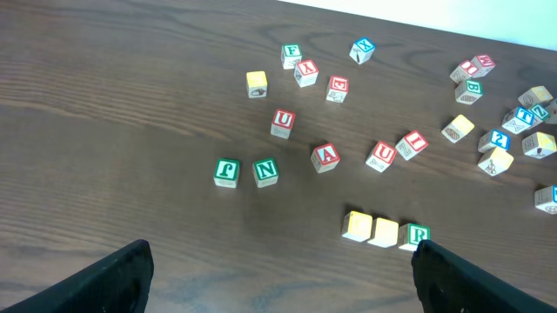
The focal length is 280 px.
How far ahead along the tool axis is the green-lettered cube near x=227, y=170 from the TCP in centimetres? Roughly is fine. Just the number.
26

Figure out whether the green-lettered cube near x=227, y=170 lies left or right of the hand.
left

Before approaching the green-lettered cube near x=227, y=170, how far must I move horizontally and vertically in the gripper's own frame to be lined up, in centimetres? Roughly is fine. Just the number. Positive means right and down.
[-7, 11]

